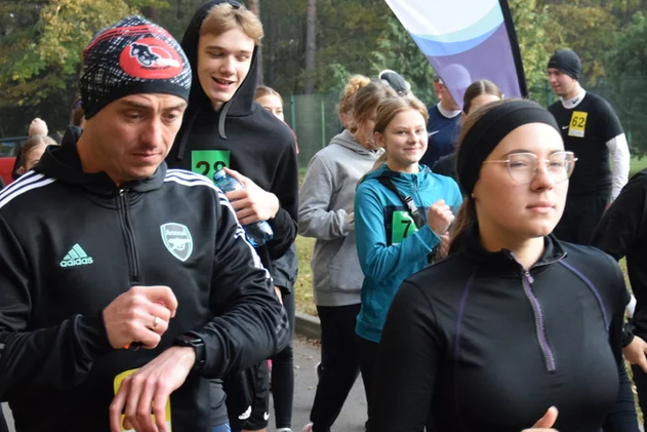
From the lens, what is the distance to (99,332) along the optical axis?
2.66 meters

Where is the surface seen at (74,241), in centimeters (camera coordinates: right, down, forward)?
(-61, 6, 286)

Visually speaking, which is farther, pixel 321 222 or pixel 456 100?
pixel 456 100

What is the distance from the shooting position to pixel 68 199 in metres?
2.90

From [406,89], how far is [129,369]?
4181 millimetres

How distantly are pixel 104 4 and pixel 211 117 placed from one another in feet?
85.4

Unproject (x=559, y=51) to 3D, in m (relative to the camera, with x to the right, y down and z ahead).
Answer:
(2.11, -1.47, 10.11)

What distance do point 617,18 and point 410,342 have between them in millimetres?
38012

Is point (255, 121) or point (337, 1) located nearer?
point (255, 121)

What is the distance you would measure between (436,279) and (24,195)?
3.44 ft

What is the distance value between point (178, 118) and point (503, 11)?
23.8 ft

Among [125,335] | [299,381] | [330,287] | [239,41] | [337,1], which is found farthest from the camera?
[337,1]

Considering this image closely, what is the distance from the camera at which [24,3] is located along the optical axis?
3629cm

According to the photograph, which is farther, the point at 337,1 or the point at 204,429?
the point at 337,1

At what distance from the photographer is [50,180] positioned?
294cm

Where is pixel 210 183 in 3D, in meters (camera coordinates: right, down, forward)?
(-0.31, -0.09, 3.20)

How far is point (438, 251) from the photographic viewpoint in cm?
454

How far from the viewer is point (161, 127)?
2927mm

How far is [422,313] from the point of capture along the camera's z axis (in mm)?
2629

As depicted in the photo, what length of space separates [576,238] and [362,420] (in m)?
3.30

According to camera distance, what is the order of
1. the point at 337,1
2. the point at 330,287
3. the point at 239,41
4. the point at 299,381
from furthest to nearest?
the point at 337,1 → the point at 299,381 → the point at 330,287 → the point at 239,41

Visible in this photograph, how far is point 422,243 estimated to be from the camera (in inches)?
183

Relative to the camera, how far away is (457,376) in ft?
8.58
